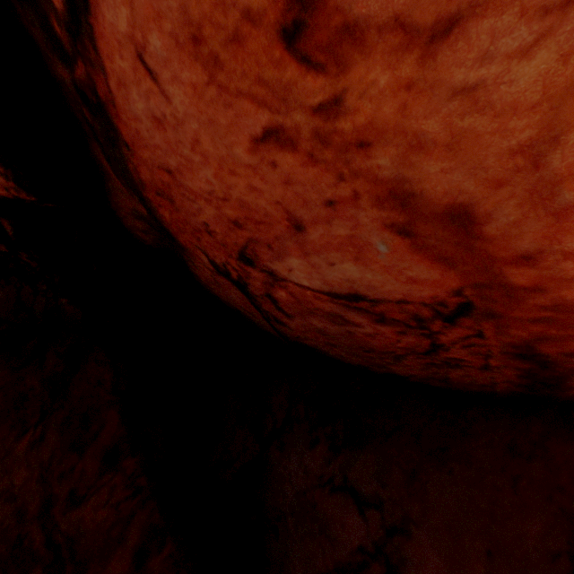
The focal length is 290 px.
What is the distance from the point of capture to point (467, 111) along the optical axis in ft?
5.90

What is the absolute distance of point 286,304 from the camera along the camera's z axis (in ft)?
15.4

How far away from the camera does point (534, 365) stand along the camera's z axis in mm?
2955

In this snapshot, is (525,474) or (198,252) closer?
(525,474)

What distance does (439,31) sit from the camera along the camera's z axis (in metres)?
1.64

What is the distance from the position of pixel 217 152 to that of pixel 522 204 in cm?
291

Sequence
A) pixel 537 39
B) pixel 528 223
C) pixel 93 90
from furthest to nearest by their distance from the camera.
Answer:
1. pixel 93 90
2. pixel 528 223
3. pixel 537 39

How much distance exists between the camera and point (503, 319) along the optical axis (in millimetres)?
2629

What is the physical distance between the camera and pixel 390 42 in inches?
70.4

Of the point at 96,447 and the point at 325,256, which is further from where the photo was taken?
the point at 96,447

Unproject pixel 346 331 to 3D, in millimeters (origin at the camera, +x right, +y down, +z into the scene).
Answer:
(881, 656, 4238)

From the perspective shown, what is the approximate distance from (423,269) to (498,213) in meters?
0.80

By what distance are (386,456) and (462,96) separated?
4.39 meters

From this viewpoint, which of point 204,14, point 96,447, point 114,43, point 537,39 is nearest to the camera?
point 537,39

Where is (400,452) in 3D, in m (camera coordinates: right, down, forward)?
(1.63, 2.38, 4.12)

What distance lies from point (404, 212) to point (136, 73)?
10.7 ft

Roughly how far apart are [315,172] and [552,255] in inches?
77.4

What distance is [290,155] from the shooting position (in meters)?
2.75

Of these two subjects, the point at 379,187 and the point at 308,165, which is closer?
the point at 379,187

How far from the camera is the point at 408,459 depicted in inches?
158

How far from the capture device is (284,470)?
5.05m

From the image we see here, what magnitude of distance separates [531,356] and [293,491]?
405cm

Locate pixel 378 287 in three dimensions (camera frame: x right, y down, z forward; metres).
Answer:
(1.03, 0.01, 3.26)
